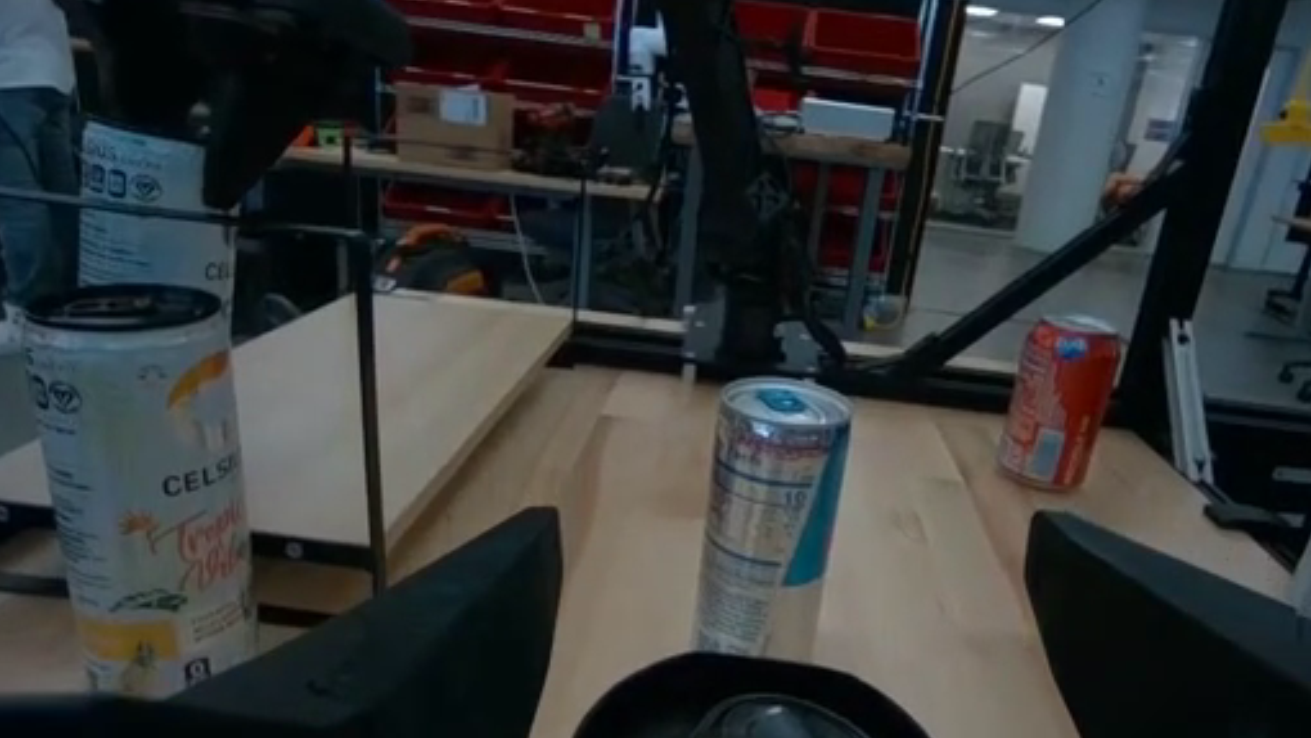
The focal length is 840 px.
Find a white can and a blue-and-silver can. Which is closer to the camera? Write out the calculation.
White can: at (127, 340), depth: about 25.9 cm
Blue-and-silver can: at (782, 417), depth: about 31.0 cm
Depths: 25.9 < 31.0
Closer: white can
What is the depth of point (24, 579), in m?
0.374
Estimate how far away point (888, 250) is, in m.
3.570
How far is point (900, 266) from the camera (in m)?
3.637
